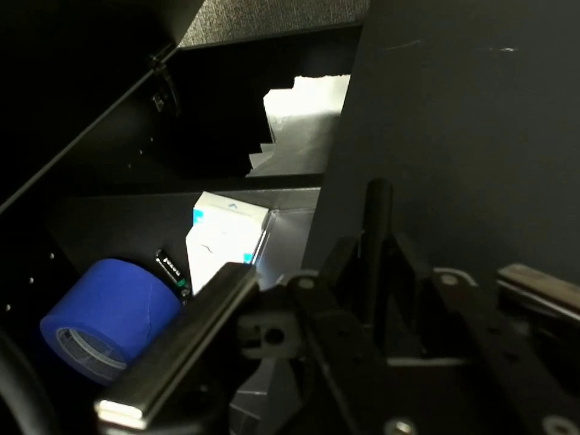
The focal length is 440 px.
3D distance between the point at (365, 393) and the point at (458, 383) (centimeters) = 2.5
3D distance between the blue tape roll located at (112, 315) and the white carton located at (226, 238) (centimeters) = 14.1
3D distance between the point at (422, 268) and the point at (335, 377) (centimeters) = 6.5
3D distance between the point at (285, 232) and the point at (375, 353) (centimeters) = 25.3
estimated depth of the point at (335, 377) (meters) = 0.083
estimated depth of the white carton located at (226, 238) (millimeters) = 339
